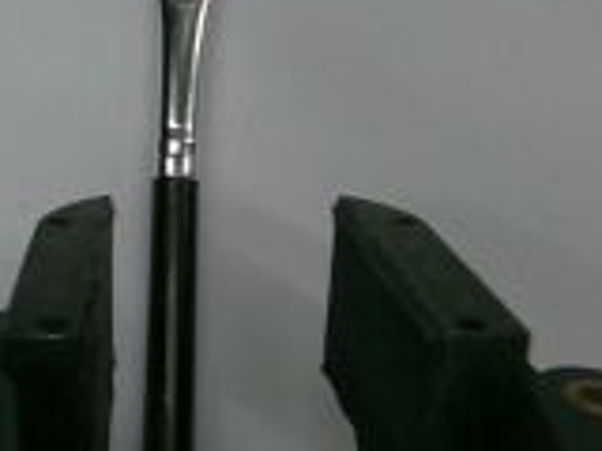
- depth of the makeup brush at pixel x=174, y=257 relative to point x=378, y=310, how much more
- About 4.1 cm
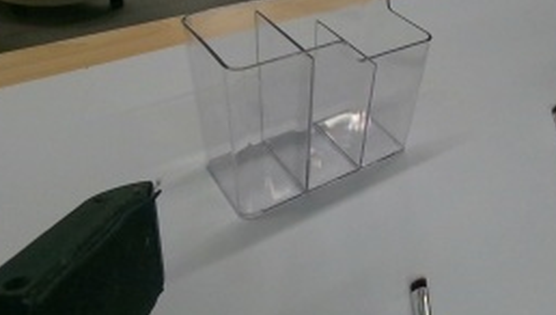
- depth of point x=470, y=91 relative to point x=169, y=307, how much more
- About 13.9 cm
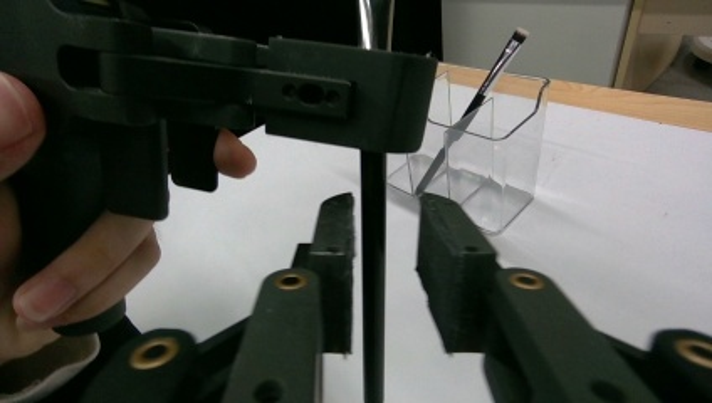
- depth of point x=667, y=143 relative to point x=481, y=162, how much more
- About 7.1 cm
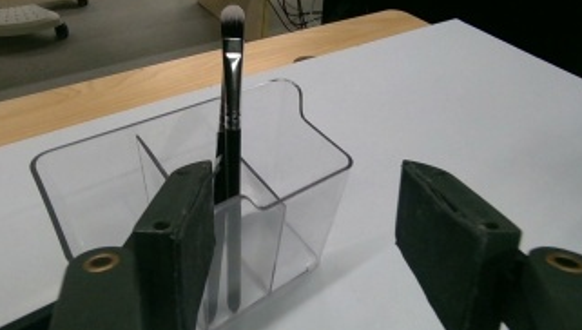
- depth of point x=176, y=51 relative to the brush at pixel x=231, y=122, how much more
- About 146.2 cm
